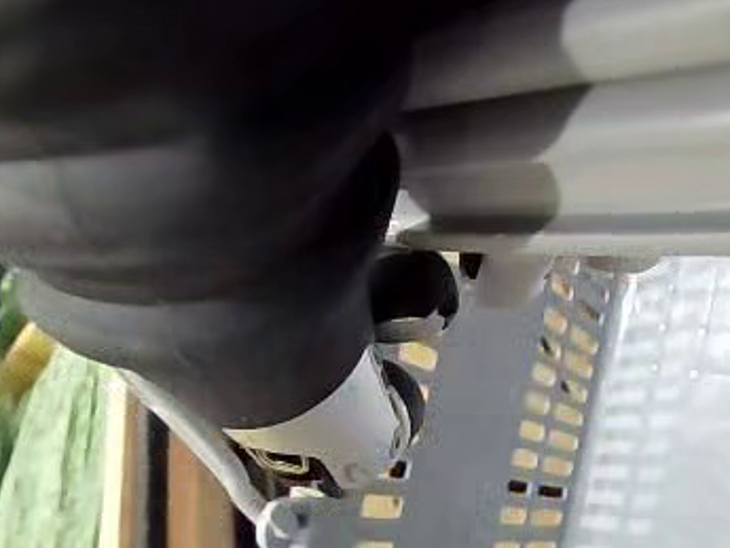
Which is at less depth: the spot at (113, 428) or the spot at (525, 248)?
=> spot at (525, 248)
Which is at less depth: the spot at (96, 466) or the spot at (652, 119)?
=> spot at (652, 119)
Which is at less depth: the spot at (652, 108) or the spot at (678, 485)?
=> spot at (652, 108)
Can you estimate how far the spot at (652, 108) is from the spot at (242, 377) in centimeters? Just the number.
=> 5.3
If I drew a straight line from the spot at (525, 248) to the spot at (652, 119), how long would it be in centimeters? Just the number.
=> 2.4
